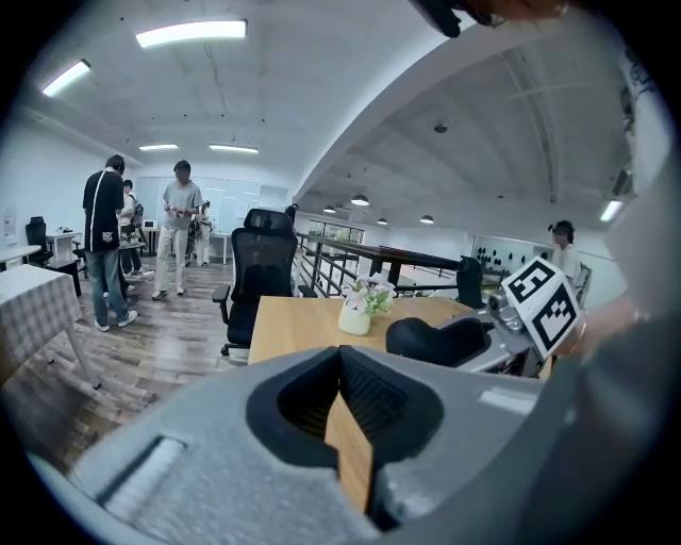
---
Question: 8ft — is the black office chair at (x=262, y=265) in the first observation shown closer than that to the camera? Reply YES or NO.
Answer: YES

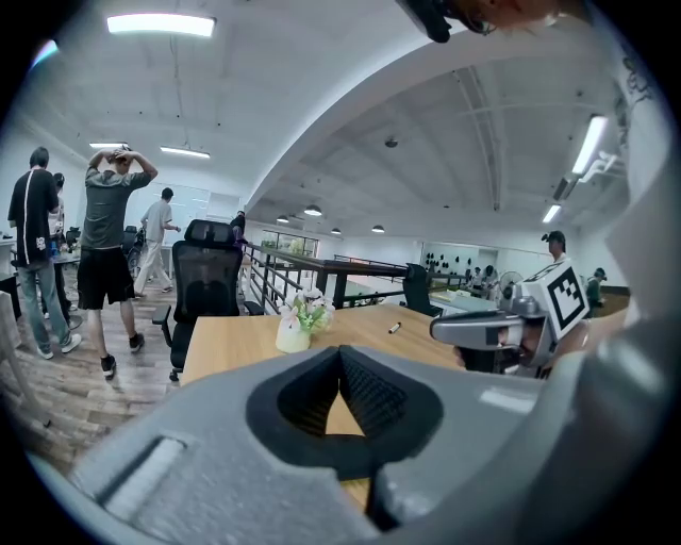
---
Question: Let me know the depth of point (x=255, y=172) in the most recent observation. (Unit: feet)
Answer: about 13.5ft

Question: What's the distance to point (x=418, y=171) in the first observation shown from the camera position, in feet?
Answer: about 13.4ft

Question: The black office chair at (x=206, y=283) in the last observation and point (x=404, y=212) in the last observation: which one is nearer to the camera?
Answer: the black office chair at (x=206, y=283) in the last observation

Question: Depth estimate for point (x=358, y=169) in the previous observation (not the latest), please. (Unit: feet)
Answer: about 15.5ft

